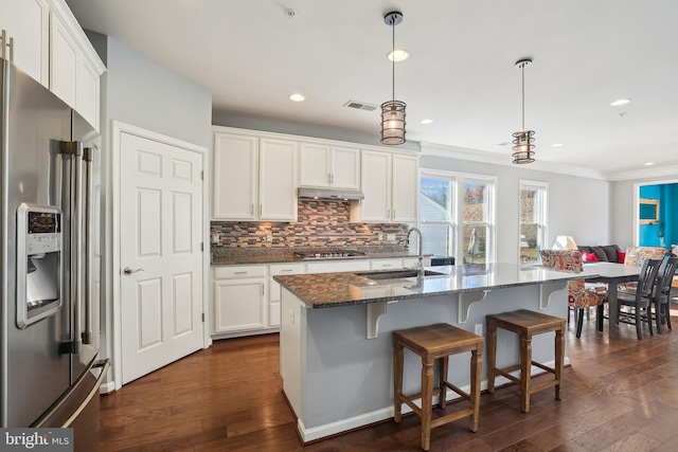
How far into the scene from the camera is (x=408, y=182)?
191 inches

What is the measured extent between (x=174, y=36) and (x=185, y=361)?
2.79 meters

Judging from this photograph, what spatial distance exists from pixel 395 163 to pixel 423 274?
2.50 metres

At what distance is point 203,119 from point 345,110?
1.61 m

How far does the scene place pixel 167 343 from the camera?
2949mm

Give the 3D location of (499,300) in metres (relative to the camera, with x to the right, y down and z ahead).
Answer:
(1.27, 0.59, 2.56)

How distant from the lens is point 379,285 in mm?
2088

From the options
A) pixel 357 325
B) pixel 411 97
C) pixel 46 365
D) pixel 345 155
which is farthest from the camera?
pixel 345 155

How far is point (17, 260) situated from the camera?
0.93 m

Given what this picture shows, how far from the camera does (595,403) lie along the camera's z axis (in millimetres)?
2322

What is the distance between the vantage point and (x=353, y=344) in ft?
6.68

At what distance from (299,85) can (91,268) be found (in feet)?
8.42

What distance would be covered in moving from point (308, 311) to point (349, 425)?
783 mm

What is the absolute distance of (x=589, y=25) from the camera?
2.20 meters

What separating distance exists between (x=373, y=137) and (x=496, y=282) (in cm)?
333

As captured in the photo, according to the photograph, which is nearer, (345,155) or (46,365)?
(46,365)

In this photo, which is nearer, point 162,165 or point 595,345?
point 162,165

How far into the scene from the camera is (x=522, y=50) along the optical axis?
251cm

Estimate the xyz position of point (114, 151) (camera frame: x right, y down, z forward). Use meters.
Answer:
(-1.74, -0.57, 2.50)

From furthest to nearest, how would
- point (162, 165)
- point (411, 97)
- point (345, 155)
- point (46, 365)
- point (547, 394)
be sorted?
point (345, 155) → point (411, 97) → point (162, 165) → point (547, 394) → point (46, 365)

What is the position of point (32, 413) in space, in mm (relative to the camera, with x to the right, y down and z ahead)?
(-935, 572, 983)

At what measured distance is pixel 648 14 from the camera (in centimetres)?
206

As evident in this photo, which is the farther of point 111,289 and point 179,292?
point 179,292
